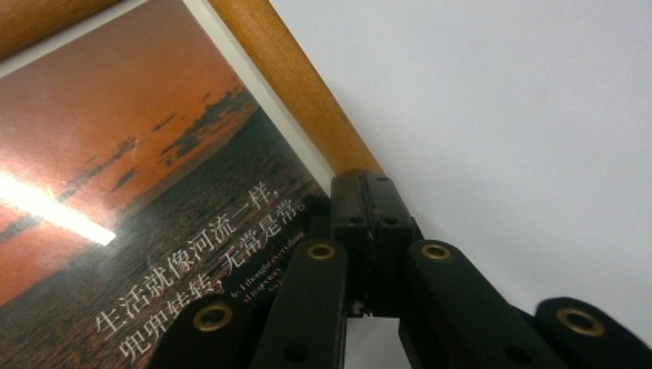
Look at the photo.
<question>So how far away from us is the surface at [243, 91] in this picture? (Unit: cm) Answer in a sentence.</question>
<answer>In camera coordinates, the surface at [243, 91] has a depth of 11.3 centimetres.</answer>
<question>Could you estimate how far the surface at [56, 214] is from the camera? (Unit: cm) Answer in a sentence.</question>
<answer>The depth of the surface at [56, 214] is 9.2 centimetres.</answer>
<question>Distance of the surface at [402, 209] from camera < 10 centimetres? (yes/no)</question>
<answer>Yes.</answer>
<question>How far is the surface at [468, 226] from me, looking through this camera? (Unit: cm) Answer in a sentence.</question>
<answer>From the viewpoint of this photo, the surface at [468, 226] is 13.6 centimetres away.</answer>
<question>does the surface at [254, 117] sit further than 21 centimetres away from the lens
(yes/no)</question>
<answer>No.</answer>
